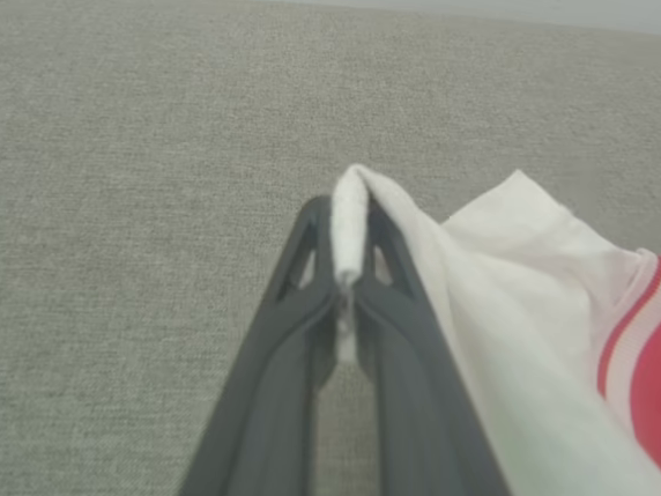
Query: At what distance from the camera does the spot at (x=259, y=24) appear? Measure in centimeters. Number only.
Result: 35.4
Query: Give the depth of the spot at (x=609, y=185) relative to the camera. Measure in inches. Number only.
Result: 10.3
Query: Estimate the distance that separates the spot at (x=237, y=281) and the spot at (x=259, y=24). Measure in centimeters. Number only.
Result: 21.0
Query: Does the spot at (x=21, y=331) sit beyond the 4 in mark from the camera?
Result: Yes
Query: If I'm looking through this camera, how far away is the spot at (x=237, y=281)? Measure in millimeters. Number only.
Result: 215
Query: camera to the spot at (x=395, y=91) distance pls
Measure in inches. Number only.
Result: 12.0
